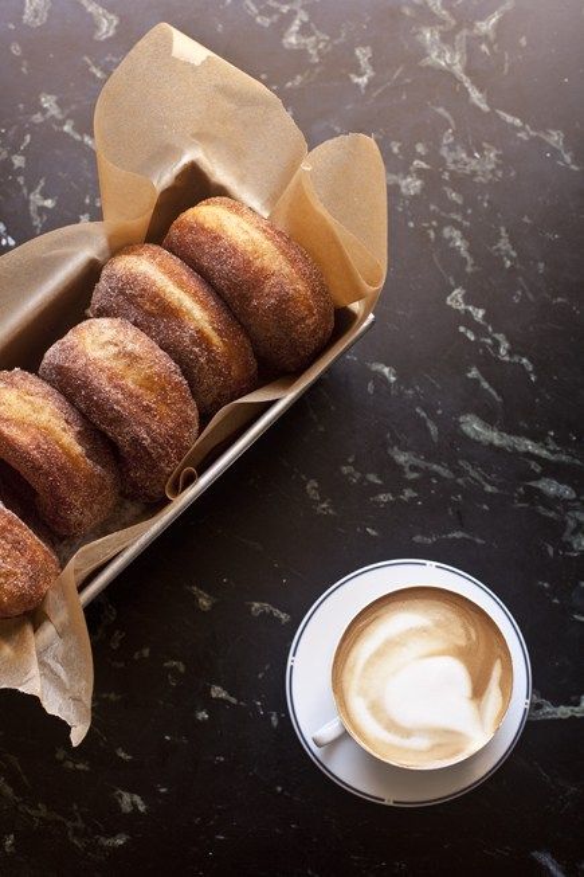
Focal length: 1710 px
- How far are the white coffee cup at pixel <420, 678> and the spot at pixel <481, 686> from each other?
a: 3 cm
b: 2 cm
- a
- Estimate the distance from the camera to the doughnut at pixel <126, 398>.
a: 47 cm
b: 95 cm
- b
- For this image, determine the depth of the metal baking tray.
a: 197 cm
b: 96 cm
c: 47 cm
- b
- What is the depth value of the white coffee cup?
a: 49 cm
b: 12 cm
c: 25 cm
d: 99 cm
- d
